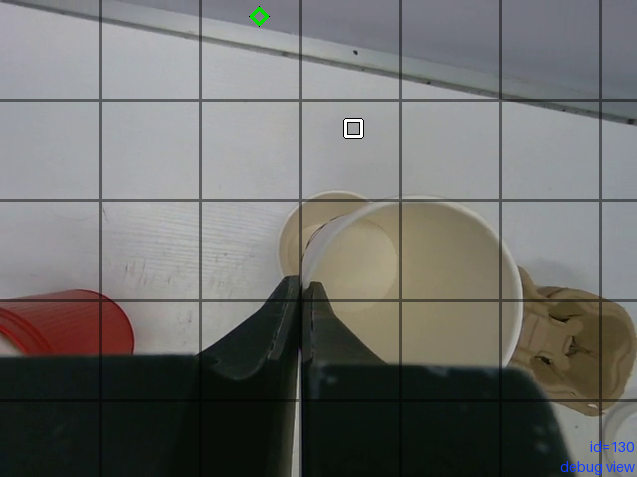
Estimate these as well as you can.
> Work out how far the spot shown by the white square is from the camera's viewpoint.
About 41.4 cm.
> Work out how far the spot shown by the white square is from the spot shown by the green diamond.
About 15.2 cm.
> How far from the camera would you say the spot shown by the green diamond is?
About 40.6 cm.
